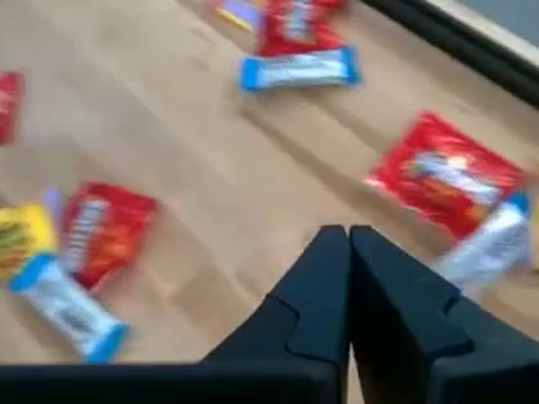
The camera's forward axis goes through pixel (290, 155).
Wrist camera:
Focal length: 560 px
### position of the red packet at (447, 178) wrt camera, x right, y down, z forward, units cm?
[10.0, 1.6, 37.8]

